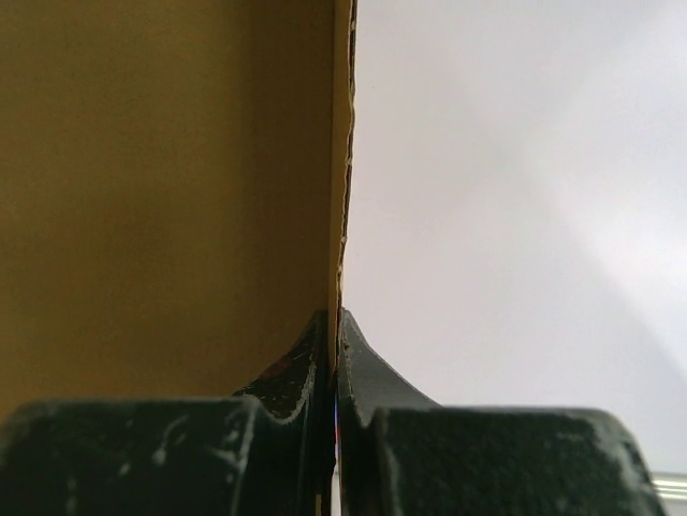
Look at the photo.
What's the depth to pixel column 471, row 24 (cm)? ~51.5 centimeters.
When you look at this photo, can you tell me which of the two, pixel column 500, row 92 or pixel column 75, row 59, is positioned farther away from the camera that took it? Pixel column 500, row 92.
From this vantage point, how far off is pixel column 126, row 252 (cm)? ~15.4 centimeters.
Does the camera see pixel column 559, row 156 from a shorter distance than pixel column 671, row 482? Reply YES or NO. YES.
